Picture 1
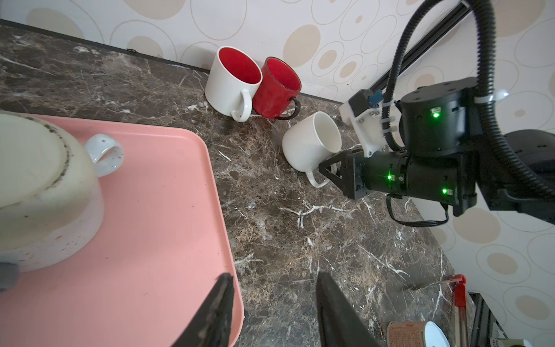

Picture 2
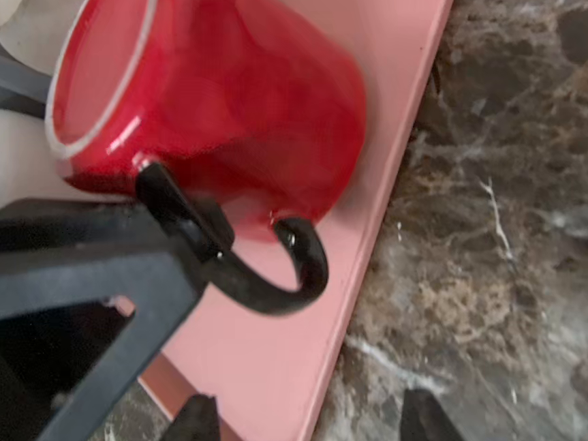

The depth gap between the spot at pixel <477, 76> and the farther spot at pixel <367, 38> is 2.6 centimetres.
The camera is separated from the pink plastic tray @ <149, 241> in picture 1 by 21.5 centimetres.
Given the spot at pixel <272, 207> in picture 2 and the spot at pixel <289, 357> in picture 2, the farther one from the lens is the spot at pixel <289, 357> in picture 2.
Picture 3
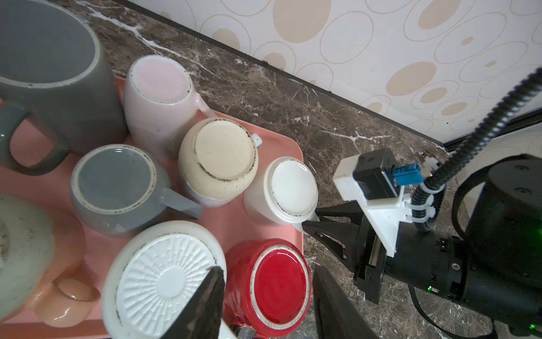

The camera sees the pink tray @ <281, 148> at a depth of 35.0 centimetres.
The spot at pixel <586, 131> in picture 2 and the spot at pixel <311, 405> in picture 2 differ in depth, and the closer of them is the spot at pixel <586, 131> in picture 2.
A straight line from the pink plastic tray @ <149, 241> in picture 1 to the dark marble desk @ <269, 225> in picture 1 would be 16.3 centimetres long.
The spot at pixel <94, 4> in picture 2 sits 15.3 centimetres from the camera.
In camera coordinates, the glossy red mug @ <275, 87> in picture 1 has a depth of 37.2 centimetres.
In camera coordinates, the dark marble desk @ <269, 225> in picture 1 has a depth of 31.2 centimetres.
